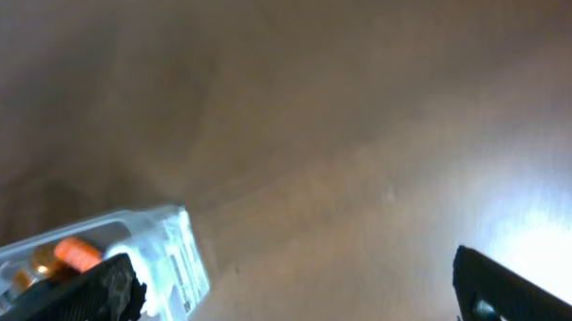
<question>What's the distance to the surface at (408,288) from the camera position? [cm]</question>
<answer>Its depth is about 31.2 cm.</answer>
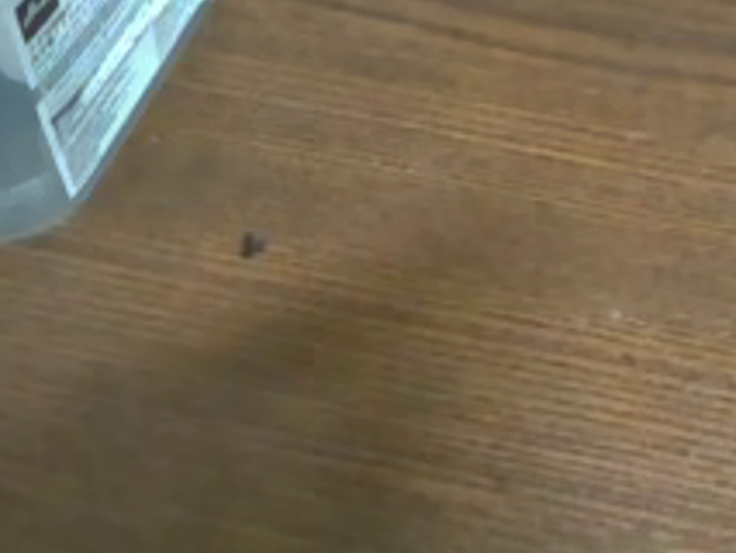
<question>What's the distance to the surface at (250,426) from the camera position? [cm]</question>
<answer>Its depth is about 21.1 cm.</answer>
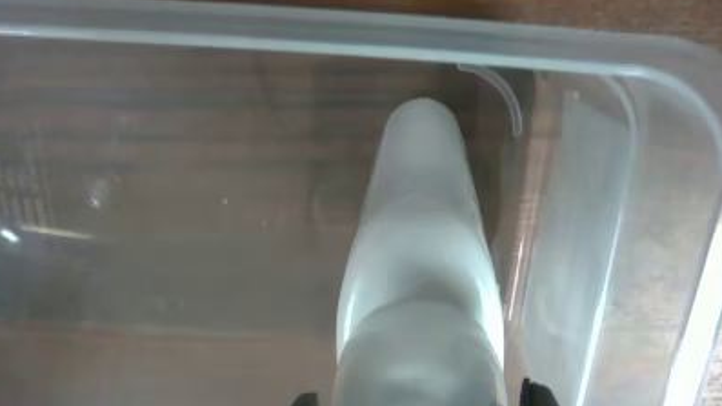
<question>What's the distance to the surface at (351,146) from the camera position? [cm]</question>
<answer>Its depth is about 19.8 cm.</answer>
